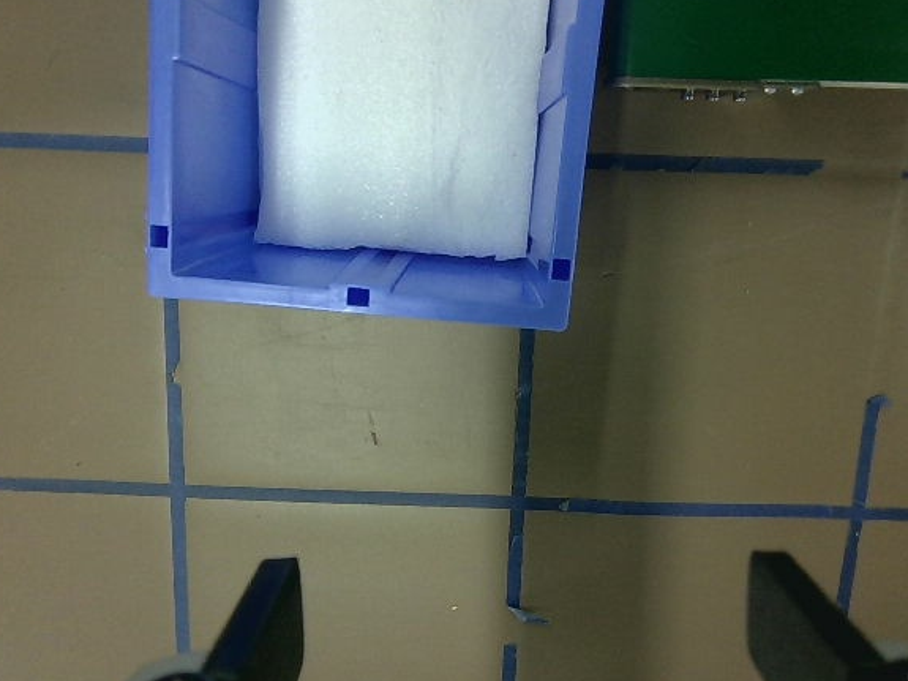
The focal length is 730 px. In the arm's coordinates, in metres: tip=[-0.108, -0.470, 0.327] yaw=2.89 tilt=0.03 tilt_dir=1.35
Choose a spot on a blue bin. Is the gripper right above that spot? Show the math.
Blue bin: pixel (202, 252)
Going straight down, the gripper lands at: (483, 322)
Gap right in the picture: about -0.147 m
Gap up in the picture: about 0.059 m
Picture right, in the arm's axes = (cos(yaw), sin(yaw)) = (cos(2.89), sin(2.89)) = (-0.969, 0.249)
Picture up, in the arm's axes = (-sin(yaw), cos(yaw)) = (-0.249, -0.969)
Move = gap right * picture right + gap up * picture up = -0.147 * (-0.969, 0.249) + 0.059 * (-0.249, -0.969) = (0.128, -0.094) m
Target = tip + move = (-0.108, -0.470) + (0.128, -0.094) = (0.020, -0.564) m
Length of the move = sqrt(0.128^2 + (-0.094)^2) = 0.159 m
Lined up (within 0.02 m)? 0.159 >= 0.02, so no
